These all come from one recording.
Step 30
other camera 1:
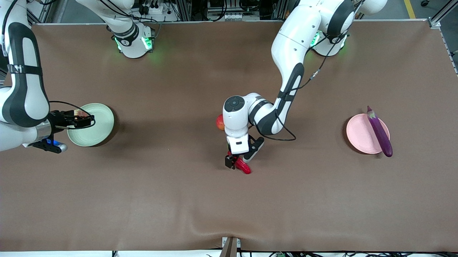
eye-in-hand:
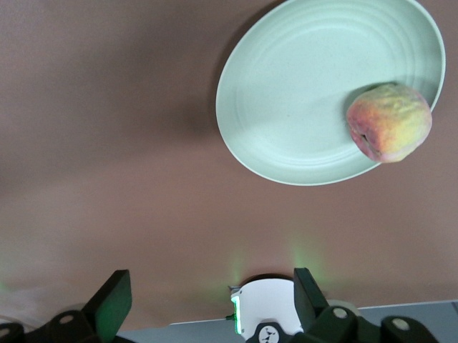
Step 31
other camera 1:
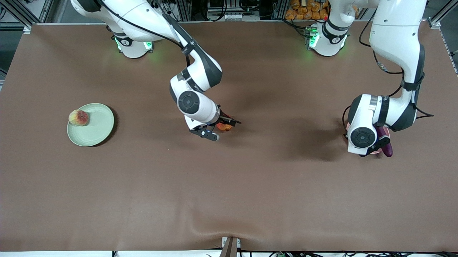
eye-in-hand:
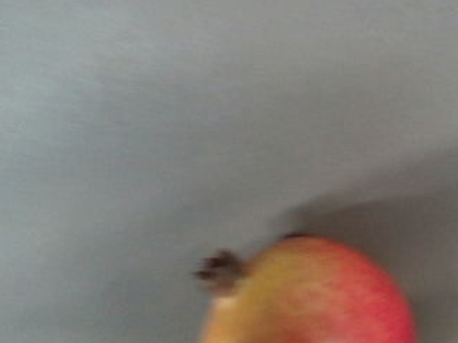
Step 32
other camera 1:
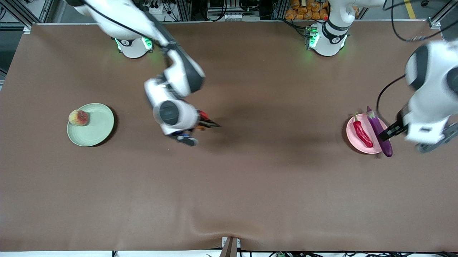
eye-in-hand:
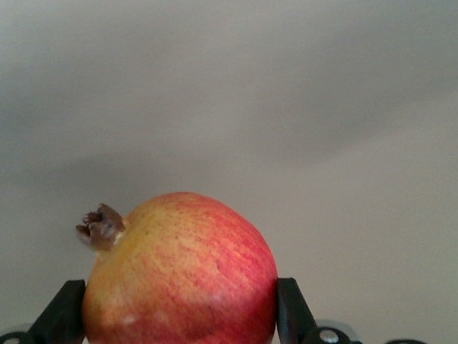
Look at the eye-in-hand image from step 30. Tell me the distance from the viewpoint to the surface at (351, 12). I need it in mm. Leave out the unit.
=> 242
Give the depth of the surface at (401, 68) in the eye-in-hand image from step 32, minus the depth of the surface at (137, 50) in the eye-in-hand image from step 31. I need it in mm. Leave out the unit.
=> 72
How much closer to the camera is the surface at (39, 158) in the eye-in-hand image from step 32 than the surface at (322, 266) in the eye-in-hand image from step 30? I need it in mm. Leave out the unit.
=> 279
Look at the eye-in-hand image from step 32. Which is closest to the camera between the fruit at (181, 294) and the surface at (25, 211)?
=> fruit at (181, 294)
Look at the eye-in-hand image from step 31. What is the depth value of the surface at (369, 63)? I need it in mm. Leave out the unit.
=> 188
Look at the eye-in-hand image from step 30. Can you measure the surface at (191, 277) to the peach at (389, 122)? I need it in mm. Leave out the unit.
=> 505
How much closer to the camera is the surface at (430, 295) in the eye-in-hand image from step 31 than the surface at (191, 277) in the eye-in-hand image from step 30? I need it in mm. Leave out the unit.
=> 400
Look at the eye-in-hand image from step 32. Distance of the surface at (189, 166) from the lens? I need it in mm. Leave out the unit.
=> 300
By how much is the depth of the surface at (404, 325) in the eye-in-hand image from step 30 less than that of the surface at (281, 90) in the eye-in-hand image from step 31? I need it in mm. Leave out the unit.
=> 106
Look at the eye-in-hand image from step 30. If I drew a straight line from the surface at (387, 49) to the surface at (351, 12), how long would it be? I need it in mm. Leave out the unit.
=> 55
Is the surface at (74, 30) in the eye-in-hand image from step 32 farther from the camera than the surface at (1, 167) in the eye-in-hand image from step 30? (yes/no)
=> No.
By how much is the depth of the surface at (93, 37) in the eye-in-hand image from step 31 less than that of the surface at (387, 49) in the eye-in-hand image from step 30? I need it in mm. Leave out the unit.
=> 56
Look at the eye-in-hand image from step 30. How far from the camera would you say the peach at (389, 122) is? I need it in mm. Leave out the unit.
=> 257
